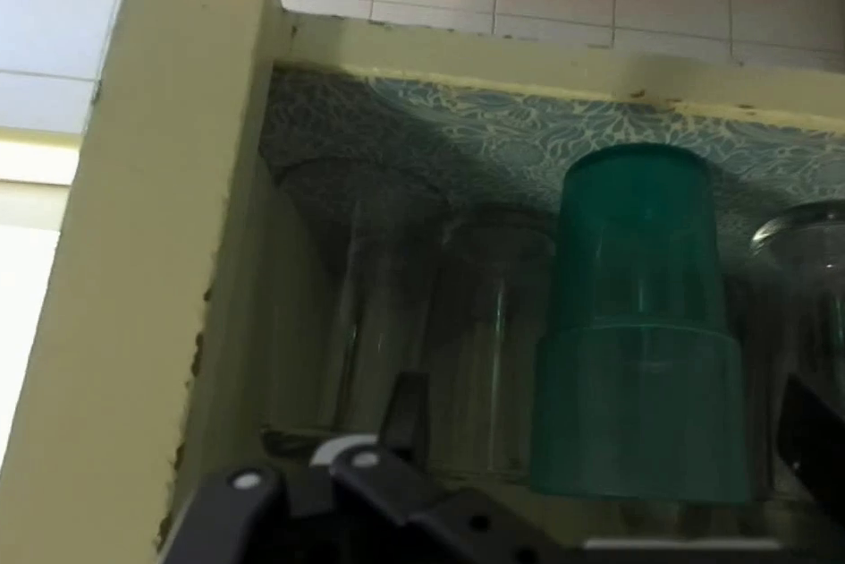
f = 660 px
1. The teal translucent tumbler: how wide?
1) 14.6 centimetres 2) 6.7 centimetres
2
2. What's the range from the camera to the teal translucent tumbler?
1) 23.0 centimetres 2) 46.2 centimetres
1
